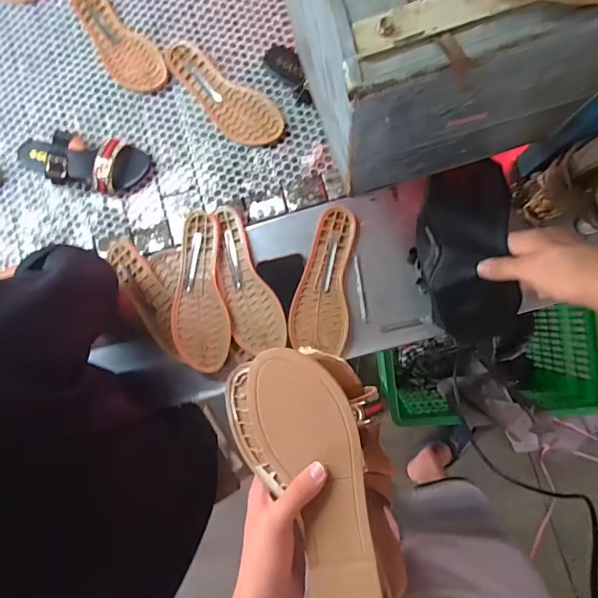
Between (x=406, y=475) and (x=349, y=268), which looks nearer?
(x=349, y=268)

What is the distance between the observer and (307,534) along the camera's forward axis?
1.263 ft

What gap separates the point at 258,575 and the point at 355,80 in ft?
1.289

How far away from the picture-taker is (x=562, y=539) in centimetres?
129.4

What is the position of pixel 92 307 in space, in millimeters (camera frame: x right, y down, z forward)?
(-271, 12, 556)

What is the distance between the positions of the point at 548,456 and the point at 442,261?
1112 mm

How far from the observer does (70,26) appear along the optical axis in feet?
2.420

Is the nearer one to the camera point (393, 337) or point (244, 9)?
point (393, 337)

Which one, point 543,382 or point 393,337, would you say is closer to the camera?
point 393,337

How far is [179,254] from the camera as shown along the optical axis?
2.167ft

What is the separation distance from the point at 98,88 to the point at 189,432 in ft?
2.033

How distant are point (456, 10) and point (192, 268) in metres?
0.480

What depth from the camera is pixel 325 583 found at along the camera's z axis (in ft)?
1.209

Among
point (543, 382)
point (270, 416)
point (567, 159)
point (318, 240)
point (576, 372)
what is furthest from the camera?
point (543, 382)

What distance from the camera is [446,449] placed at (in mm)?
1316

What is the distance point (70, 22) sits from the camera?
736 mm

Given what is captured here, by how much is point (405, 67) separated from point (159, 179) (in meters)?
0.534

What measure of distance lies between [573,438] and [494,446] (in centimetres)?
23.7

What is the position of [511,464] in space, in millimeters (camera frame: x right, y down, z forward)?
(666, 517, 1330)

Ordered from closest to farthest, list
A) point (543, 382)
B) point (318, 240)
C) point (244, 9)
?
point (318, 240)
point (244, 9)
point (543, 382)

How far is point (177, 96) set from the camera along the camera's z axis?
28.00 inches

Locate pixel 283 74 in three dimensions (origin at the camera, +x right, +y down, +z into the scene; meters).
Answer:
(-0.025, -0.365, 0.691)

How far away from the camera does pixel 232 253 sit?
65.0 centimetres
